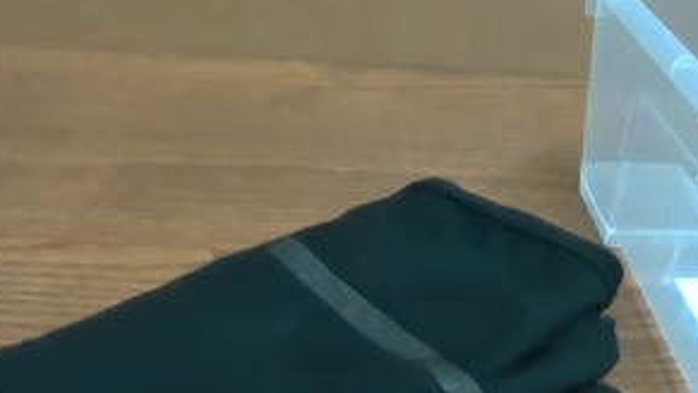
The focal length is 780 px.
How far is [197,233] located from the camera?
0.42 meters

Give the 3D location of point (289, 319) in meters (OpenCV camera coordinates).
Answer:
(-0.022, 0.047, 0.304)

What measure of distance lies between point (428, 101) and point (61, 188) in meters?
0.25

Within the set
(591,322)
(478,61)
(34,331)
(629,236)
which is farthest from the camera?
(478,61)

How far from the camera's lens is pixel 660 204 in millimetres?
343

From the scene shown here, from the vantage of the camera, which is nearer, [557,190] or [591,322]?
[591,322]

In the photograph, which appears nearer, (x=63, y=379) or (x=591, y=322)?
(x=63, y=379)

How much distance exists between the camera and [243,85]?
1.911ft

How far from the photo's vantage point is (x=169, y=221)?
0.43 metres

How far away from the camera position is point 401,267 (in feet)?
1.12

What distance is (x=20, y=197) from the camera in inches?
17.68

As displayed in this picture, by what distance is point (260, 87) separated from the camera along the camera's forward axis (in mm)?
579

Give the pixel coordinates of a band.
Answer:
[370,319]

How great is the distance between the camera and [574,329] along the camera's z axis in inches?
12.27

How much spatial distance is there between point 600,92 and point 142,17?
0.37 m

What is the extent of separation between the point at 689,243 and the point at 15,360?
263 millimetres

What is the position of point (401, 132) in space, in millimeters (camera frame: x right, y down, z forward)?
(36, -43, 522)

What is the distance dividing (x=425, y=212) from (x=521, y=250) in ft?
0.17
